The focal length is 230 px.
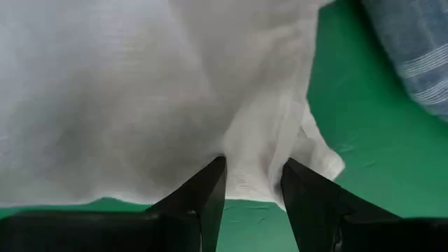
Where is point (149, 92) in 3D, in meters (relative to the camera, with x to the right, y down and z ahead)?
(-0.035, -0.016, 0.102)

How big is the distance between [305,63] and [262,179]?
6.1 cm

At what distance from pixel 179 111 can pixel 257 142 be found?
1.60 inches

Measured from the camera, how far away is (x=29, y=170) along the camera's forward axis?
10.1 cm

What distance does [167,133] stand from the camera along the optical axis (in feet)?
0.351

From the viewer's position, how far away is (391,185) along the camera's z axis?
0.426 feet

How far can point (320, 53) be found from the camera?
10.9 cm

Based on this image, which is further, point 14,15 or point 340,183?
point 340,183

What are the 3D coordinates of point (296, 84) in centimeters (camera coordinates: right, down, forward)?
(3.4, -2.1, 11.0)

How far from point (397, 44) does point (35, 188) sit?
0.180 m

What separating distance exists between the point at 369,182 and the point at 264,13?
108mm

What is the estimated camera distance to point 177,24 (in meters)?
0.098

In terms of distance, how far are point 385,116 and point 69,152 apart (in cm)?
15.9

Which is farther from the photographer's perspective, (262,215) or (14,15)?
(262,215)

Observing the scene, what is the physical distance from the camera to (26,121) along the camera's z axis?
9.6 centimetres

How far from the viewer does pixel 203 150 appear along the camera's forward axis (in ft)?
0.362

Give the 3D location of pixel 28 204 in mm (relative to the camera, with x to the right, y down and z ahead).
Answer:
(-91, 35, 104)

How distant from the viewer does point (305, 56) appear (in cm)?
10.8

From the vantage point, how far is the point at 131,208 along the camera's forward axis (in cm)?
11.3

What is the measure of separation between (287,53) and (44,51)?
4.11 inches
